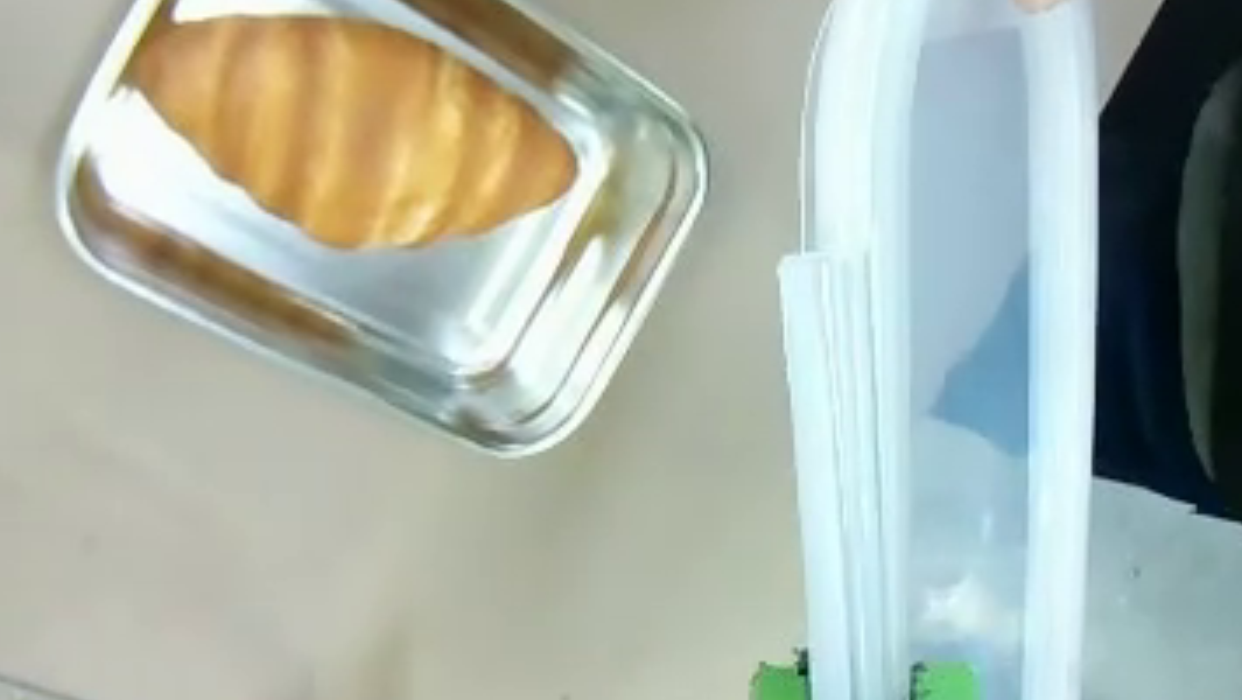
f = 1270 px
In reality, the golden croissant at pixel 344,124 is 2.6 in wide.
Measured from the camera, the golden croissant at pixel 344,124 is 14.0 in away.
